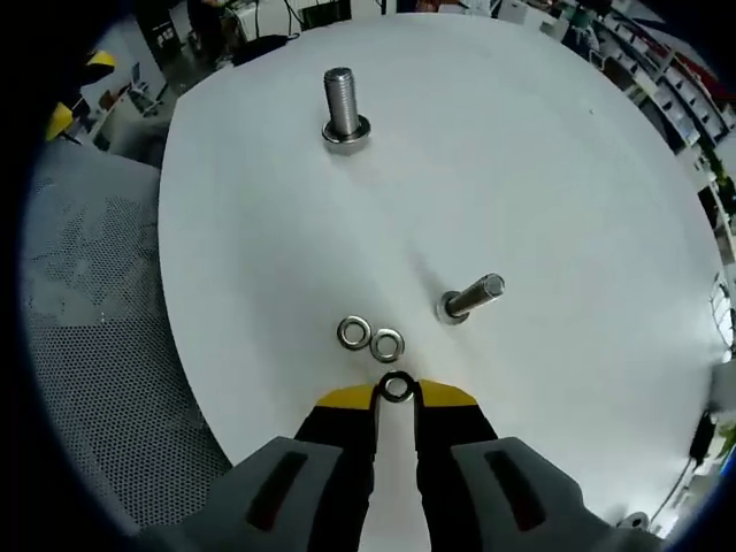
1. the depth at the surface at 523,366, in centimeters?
12.9 cm.
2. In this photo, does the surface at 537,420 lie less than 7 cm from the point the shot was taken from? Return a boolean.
False
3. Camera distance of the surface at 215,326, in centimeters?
13.5 cm.
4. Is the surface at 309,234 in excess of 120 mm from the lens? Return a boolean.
True
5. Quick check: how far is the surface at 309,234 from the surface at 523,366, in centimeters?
16.3 cm.
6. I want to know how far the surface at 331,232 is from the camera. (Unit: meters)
0.152 m.
